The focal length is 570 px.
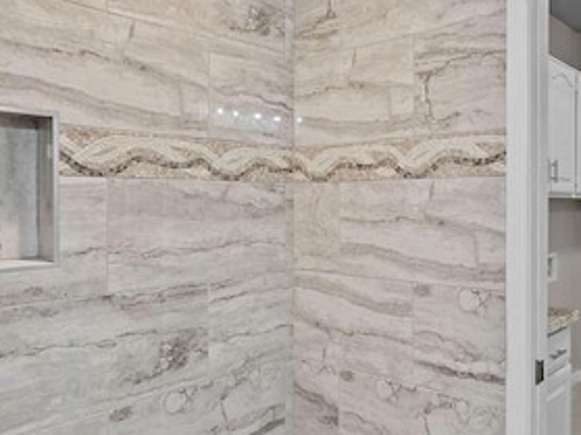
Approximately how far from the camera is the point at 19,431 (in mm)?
1574

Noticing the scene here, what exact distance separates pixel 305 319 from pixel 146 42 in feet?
3.44

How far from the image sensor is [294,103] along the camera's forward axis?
2.11 metres

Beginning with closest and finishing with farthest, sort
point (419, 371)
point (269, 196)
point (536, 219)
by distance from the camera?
1. point (536, 219)
2. point (419, 371)
3. point (269, 196)

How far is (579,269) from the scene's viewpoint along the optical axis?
13.6 ft

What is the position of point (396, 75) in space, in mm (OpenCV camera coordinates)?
(347, -452, 1776)

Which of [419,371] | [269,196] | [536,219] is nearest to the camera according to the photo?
[536,219]

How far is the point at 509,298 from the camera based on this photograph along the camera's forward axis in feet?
4.82

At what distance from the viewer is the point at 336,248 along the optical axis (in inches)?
78.1

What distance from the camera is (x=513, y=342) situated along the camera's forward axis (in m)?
1.46

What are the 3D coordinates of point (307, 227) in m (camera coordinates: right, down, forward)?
(0.08, 0.04, 2.09)

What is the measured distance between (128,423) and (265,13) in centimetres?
138

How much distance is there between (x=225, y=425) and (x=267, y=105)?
3.56ft

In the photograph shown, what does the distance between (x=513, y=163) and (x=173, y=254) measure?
104cm

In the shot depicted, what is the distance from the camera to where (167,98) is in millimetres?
1803

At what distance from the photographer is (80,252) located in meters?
1.65

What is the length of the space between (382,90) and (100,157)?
0.85 meters

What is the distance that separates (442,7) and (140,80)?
907 millimetres

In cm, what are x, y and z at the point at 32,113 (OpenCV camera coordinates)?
(-62, -26, 157)

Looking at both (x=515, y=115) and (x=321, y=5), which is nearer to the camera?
(x=515, y=115)

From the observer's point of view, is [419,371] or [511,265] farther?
[419,371]

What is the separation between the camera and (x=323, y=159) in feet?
6.63

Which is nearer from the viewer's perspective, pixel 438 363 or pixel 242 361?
pixel 438 363
